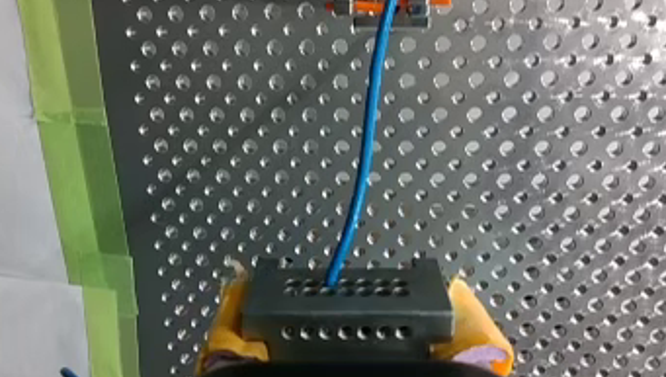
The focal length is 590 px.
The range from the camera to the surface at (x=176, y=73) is 37 centimeters.
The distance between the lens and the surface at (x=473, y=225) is 37 centimeters.
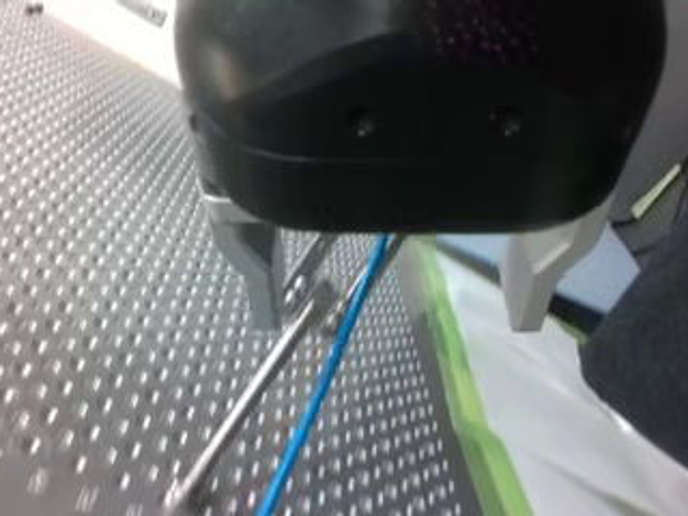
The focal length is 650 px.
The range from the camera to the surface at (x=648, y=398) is 82 centimeters.
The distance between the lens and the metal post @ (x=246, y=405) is 28 centimeters.
